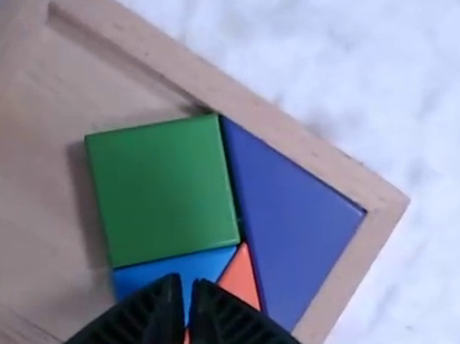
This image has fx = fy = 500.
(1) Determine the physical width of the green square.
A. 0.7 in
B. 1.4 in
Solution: B.
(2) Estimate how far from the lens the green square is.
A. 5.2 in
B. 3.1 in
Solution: A.
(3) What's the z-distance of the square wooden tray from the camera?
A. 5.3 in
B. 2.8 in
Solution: A.
